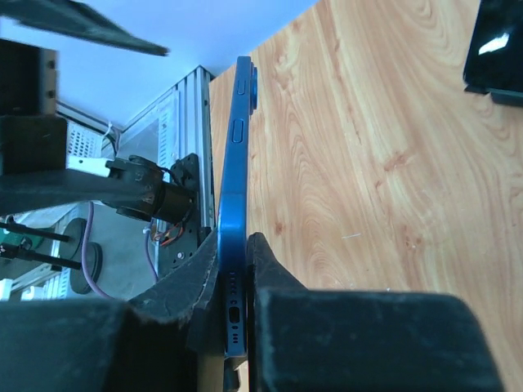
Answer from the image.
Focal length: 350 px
I'd like to know the distance between the blue phone at column 235, row 163 and pixel column 256, row 163. -> 42.7cm
I'd like to know the distance between pixel column 252, row 271 and pixel column 273, row 178. -> 41.2cm
I'd like to know the distance between pixel column 496, row 272 and pixel column 399, row 281. -> 8.4cm
I'd like to know the distance between pixel column 477, row 81 and pixel column 16, row 89. -> 35.2cm
Depth reading at pixel column 256, row 163? -> 53.5cm
